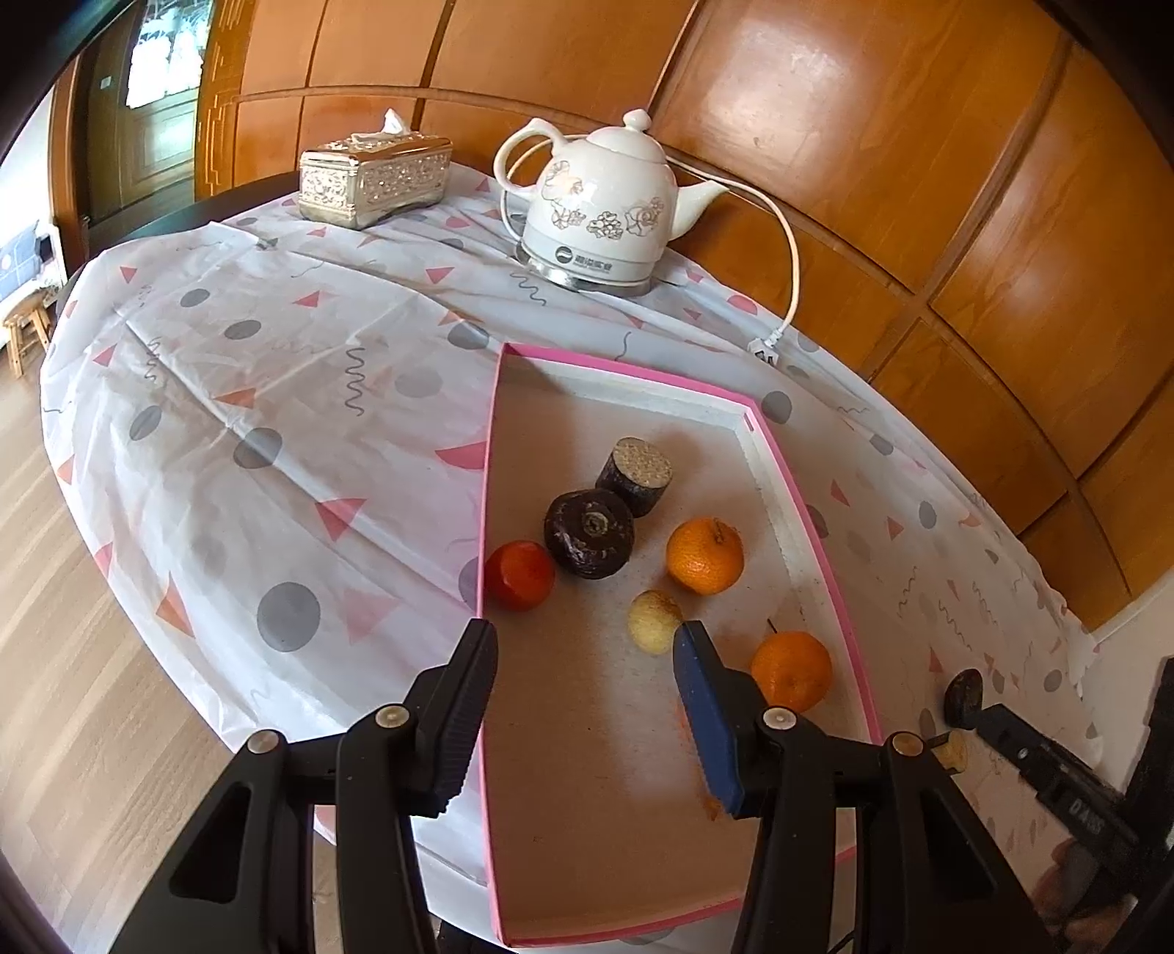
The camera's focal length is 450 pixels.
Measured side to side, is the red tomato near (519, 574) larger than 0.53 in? Yes
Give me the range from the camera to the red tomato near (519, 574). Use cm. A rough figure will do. Around 17 cm
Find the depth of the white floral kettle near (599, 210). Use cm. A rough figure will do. Around 34 cm
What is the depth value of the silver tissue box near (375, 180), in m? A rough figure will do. Around 0.35 m
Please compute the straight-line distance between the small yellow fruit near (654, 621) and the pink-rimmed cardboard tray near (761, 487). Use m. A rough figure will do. Around 0.15 m
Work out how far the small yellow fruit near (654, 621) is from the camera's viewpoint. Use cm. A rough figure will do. Around 18 cm
